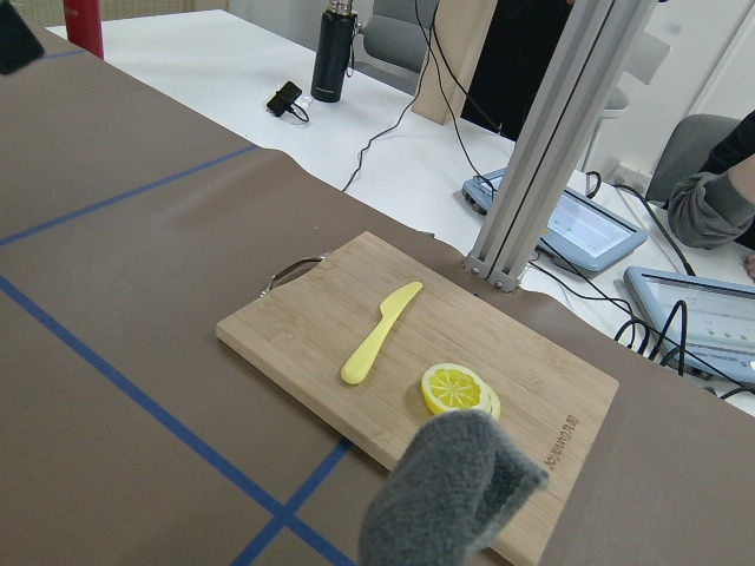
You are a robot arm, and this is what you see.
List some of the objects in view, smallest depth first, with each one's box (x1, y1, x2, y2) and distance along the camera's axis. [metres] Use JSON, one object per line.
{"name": "yellow lemon slice", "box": [421, 363, 491, 414], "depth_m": 0.474}
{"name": "yellow plastic knife", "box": [341, 282, 422, 384], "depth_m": 0.492}
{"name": "wooden cutting board", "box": [217, 232, 618, 566], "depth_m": 0.512}
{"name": "white tablet device", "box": [624, 266, 755, 383], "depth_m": 0.857}
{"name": "white tablet device", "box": [462, 169, 646, 276], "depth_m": 0.968}
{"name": "black electronic device", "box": [267, 81, 302, 117], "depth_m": 1.133}
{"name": "black water bottle", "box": [310, 0, 356, 103], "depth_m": 1.141}

